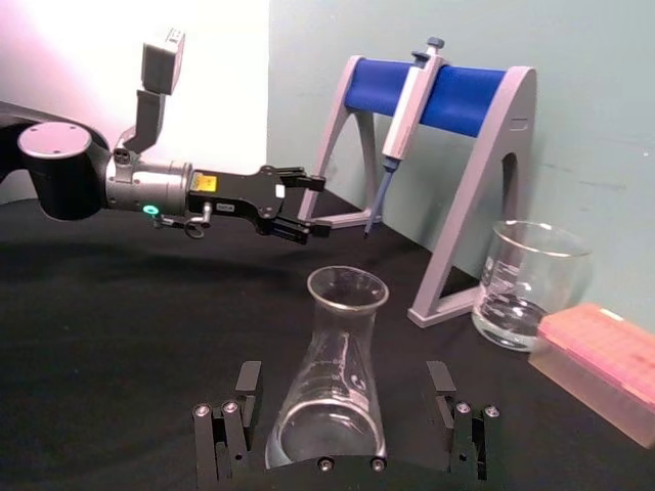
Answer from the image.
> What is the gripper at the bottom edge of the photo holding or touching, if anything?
It does not appear to be holding anything, as its jaws are open on either side of the glass flask.
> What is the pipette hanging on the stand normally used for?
It is normally used to measure and transfer small amounts of liquid.
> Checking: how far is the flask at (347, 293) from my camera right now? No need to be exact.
9in
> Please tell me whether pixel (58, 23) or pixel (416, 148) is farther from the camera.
pixel (58, 23)
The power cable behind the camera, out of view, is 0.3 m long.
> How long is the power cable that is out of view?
The power cable is 0.3 m long.
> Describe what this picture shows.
A robot arm reaches over a black tabletop with glassware, a blue and grey stand holding a pipette, and a box with a pinkish-red lid.
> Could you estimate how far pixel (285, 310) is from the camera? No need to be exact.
18in
